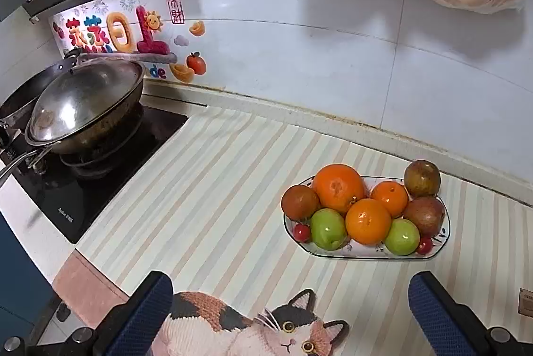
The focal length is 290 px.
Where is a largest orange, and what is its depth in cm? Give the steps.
Position in the image: (338, 184)
Edges: (320, 201), (356, 172)
Size in pixels = sqrt((356 - 320)^2 + (201 - 172)^2) = 46 px
Actual size ≈ 7.2 cm
Distance = focal length * actual size / size in pixels = 290 * 7.2 / 46 = 45.4 cm
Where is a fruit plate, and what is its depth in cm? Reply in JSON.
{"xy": [351, 250], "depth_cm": 42.2}
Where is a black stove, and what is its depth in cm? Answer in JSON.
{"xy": [73, 186], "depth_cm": 53.6}
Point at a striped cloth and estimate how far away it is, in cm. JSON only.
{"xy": [198, 216], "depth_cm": 48.4}
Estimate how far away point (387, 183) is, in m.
0.448
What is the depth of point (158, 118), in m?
0.673
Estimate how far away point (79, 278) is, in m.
0.400
